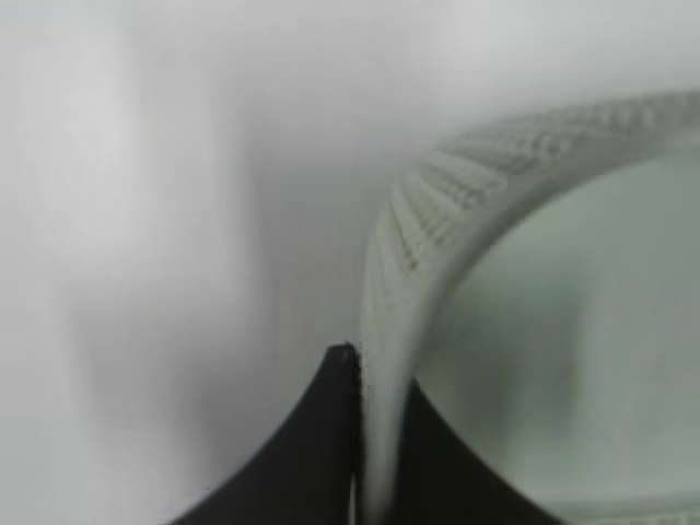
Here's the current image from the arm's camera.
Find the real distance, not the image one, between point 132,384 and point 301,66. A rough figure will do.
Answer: 10 cm.
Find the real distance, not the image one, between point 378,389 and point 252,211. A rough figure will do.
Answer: 7 cm.
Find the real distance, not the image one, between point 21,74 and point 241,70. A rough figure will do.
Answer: 5 cm.
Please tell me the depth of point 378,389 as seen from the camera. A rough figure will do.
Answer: 10 cm.
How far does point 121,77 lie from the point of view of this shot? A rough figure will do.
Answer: 13 cm.
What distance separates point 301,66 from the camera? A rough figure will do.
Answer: 14 cm.
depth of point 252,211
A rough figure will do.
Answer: 15 cm.
